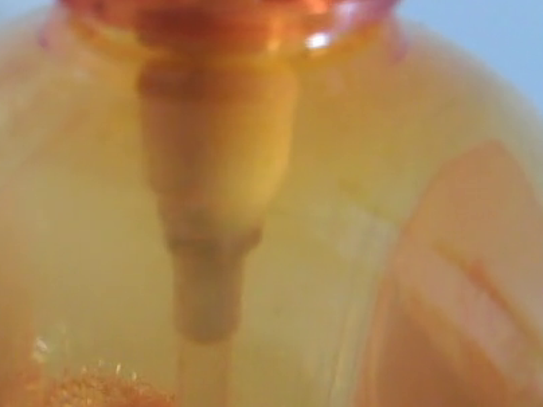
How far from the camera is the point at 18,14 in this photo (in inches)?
19.45

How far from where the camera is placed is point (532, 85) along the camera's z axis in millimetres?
469

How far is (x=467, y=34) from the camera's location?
459 mm

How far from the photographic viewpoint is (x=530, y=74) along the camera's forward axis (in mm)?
466

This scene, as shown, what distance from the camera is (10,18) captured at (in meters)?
0.495
